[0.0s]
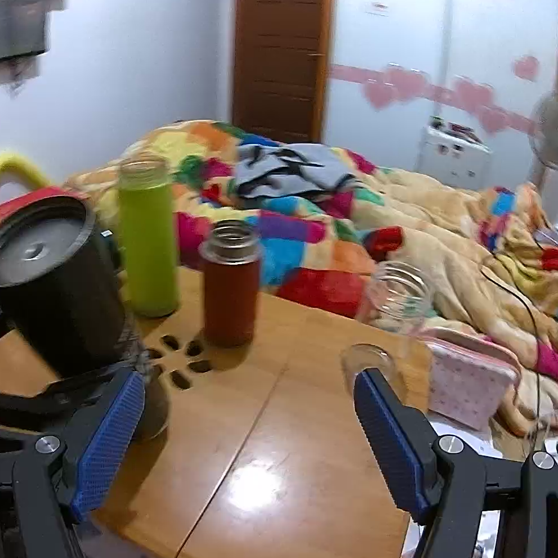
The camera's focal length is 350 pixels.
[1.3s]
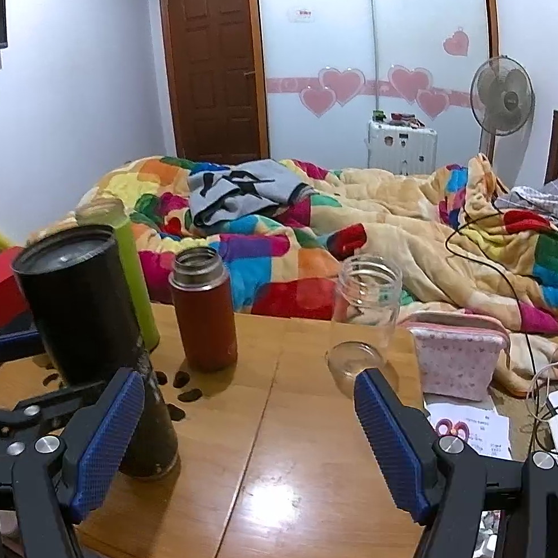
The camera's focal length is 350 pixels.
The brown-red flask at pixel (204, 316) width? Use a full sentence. The brown-red flask at pixel (204, 316) has a width of 57 millimeters.
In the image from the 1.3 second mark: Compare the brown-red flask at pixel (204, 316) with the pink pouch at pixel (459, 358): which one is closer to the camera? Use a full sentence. Looking at the brown-red flask at pixel (204, 316) and the pink pouch at pixel (459, 358), the camera sits closer to the brown-red flask.
